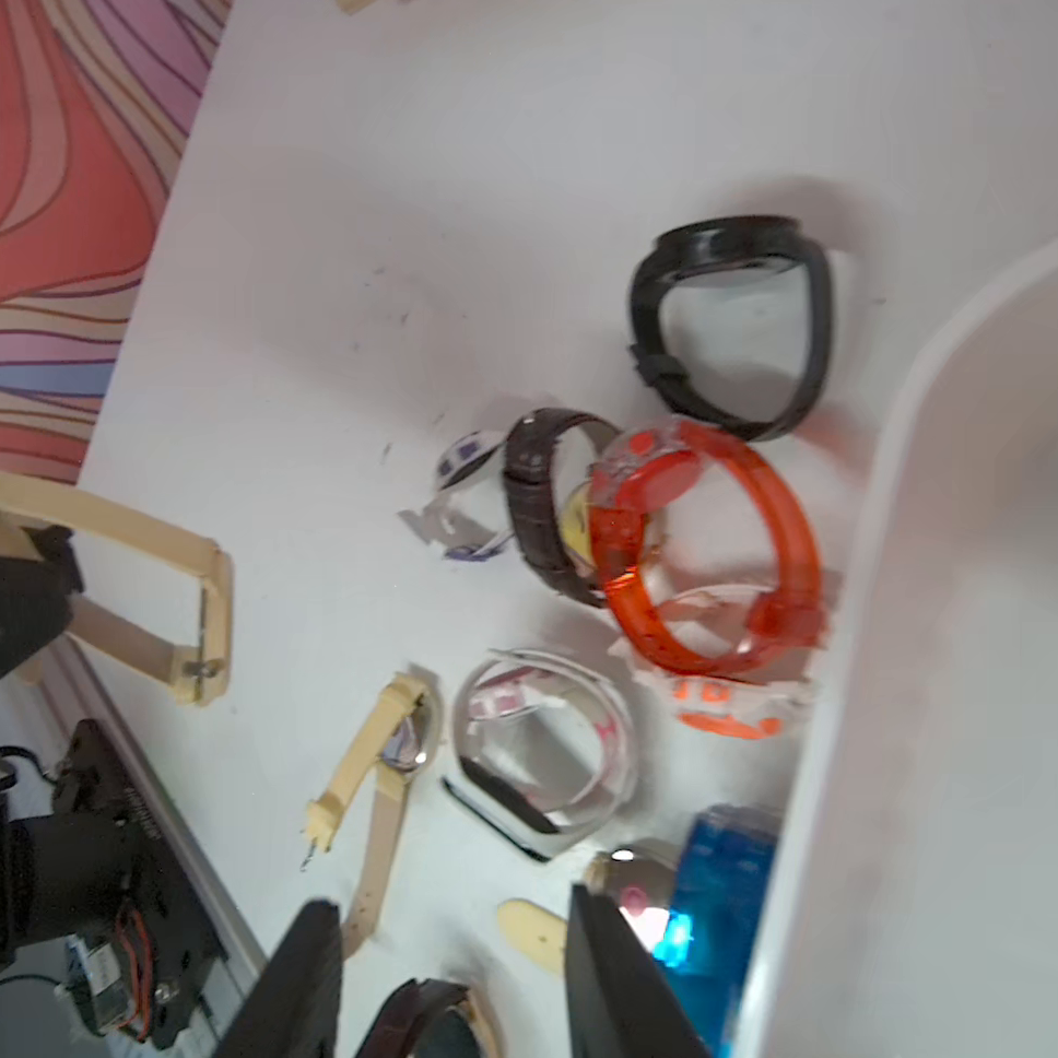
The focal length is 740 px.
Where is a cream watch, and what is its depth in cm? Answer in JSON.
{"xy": [391, 745], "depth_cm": 33.0}
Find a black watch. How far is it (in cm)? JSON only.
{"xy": [749, 239], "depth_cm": 22.1}
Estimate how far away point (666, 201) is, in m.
0.284
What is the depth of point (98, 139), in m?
0.565
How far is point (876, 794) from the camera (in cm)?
19.0
